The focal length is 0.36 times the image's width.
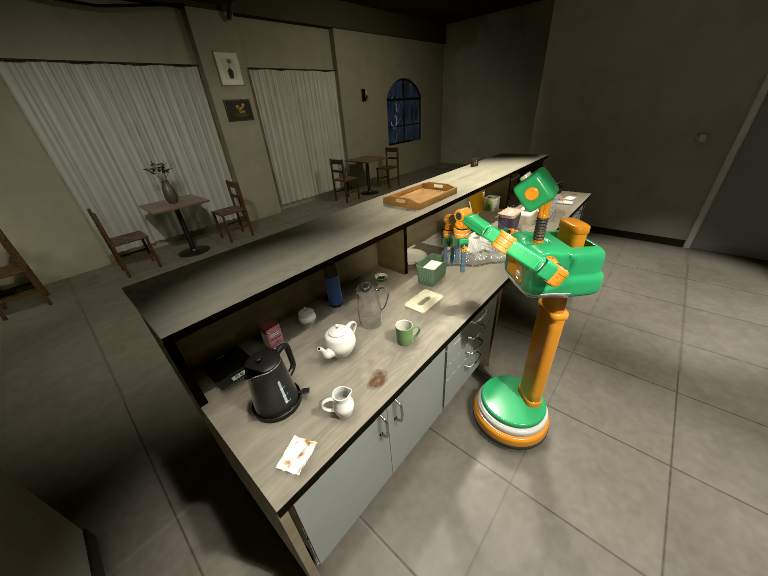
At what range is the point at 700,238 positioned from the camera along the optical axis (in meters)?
3.501

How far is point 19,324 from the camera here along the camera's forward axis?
3131 millimetres

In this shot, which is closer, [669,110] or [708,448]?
[708,448]

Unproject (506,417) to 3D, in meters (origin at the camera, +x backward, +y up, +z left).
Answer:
(-1.639, -0.708, -0.670)

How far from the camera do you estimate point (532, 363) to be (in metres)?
1.585

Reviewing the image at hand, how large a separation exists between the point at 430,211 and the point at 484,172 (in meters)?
1.208

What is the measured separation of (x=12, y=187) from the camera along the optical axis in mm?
3469

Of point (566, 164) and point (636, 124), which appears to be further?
point (566, 164)

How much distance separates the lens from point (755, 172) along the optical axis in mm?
3031

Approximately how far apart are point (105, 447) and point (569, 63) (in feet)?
18.659

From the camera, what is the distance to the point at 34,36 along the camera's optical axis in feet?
10.993

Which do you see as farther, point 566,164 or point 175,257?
point 175,257

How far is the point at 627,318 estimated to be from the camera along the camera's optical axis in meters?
2.580

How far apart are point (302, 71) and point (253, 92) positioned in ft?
3.590

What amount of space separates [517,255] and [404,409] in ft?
2.674

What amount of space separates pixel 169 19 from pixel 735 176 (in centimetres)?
715.8

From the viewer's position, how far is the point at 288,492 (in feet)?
2.848

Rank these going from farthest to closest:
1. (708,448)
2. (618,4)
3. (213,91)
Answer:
1. (213,91)
2. (618,4)
3. (708,448)

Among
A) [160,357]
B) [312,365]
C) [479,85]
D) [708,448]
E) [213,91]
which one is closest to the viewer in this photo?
[312,365]

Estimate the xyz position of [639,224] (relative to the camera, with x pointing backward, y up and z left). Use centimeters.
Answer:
(-381.5, 80.9, -325.4)

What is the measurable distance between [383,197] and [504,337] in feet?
4.915

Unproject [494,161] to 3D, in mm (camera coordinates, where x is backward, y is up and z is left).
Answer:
(-3155, 1332, -1164)

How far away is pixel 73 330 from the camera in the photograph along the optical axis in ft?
9.753
